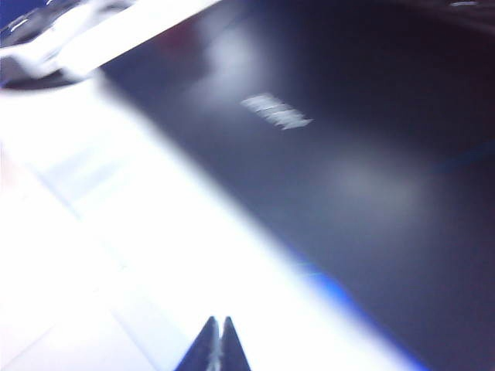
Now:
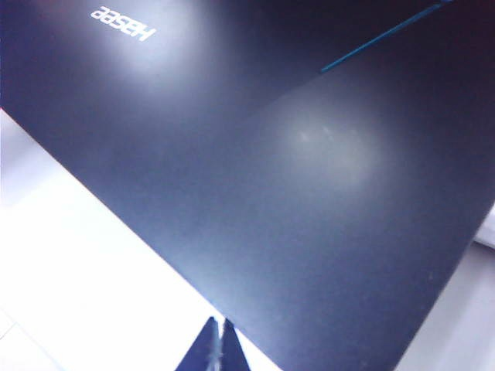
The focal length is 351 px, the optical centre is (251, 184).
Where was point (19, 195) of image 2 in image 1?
[187, 216]
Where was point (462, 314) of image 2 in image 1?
out of view
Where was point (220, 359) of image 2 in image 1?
on the gripper
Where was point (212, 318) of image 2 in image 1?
on the gripper
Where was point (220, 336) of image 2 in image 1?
on the gripper
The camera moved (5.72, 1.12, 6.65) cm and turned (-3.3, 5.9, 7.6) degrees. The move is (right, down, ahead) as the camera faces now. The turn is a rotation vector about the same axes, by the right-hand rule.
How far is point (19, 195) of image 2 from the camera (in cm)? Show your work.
Match in image 1: (187, 216)
Lens distortion: small
With the camera's turn undone = (187, 216) rotated by (3.3, -5.9, -7.6) degrees = (153, 207)
Shift in x = 153 - 19 = 134 px
Pixels from centre = 153 - 251 = -98 px
Depth = (focal length * move right - pixels from centre * move ahead) / shift = (351 * 5.72 - (-98) * 6.65) / 134 = (2007.72 - (-651.7)) / 134 = 2659.42 / 134 = 19.8 cm
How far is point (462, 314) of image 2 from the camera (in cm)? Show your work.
Match in image 1: out of view, so can't triangulate
Estimated depth ~ 12.7 cm
